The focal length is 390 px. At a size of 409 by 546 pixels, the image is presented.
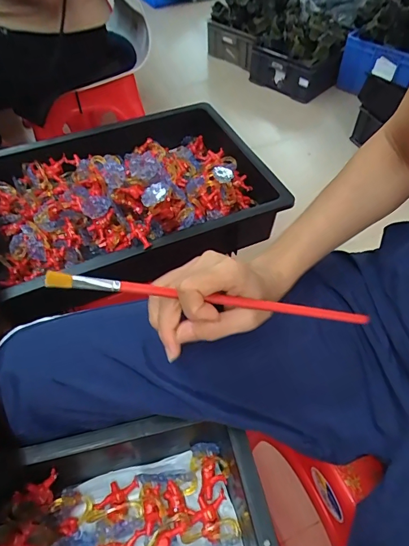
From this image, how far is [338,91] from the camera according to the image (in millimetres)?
2078

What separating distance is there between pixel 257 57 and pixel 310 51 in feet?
0.936

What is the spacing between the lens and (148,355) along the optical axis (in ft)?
1.110

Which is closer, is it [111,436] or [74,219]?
[111,436]

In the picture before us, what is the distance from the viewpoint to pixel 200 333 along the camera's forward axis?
30.3cm

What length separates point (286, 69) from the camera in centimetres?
190.9

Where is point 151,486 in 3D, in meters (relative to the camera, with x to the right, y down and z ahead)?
(-0.054, 0.215, 0.396)

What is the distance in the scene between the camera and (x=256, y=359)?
368 mm

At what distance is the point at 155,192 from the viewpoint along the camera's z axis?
0.505 metres

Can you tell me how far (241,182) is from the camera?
0.655 m

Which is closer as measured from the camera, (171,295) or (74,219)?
(171,295)

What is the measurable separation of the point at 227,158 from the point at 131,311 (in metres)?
0.370

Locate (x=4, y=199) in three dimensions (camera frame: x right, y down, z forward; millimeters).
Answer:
(-324, -120, 635)

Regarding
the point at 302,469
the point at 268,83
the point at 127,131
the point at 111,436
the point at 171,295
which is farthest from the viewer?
the point at 268,83

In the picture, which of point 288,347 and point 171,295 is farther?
point 288,347

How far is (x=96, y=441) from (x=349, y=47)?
2239 millimetres

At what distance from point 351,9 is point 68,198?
235.5cm

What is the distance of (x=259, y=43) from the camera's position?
1948 mm

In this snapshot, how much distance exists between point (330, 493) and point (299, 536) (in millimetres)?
437

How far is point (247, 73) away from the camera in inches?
79.96

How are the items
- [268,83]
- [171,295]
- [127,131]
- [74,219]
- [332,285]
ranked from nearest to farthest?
[171,295]
[332,285]
[74,219]
[127,131]
[268,83]

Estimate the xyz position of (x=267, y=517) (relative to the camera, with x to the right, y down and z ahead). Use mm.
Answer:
(53, 205, 329)

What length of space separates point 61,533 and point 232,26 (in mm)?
2247
